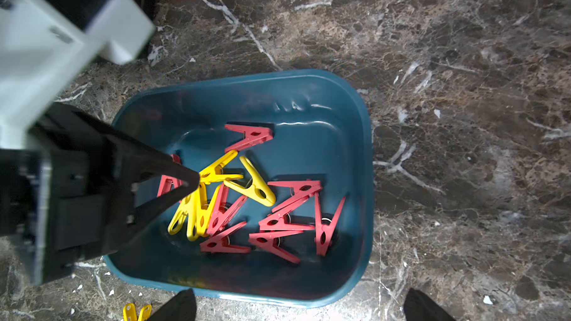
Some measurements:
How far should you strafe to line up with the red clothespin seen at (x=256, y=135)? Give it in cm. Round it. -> left by 5
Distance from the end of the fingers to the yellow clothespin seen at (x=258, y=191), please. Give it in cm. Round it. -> 14
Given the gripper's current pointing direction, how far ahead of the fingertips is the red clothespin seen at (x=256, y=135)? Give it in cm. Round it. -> 16
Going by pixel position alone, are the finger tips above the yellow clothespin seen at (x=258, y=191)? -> no
